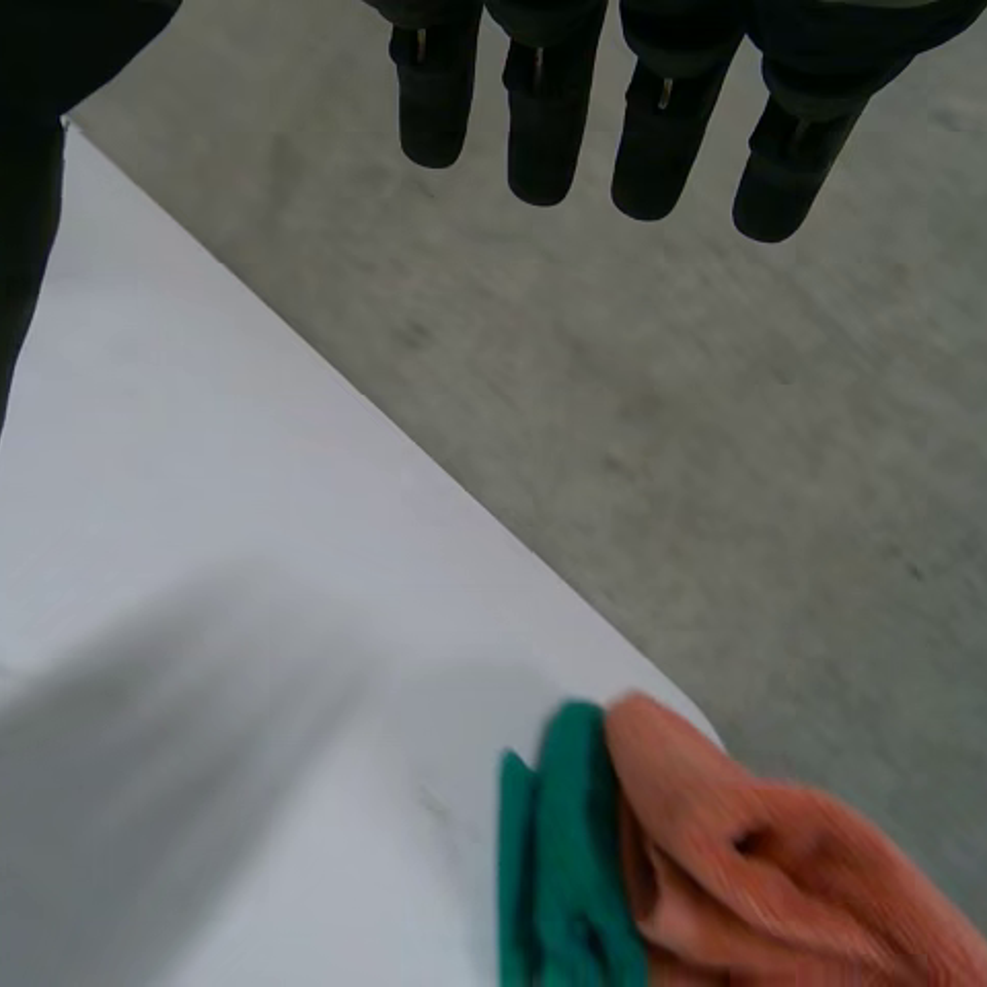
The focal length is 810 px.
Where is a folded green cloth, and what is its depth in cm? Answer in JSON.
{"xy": [556, 883], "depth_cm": 32.3}
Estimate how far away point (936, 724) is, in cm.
67.4
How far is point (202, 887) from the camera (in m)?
0.260
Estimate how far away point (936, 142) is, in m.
0.573
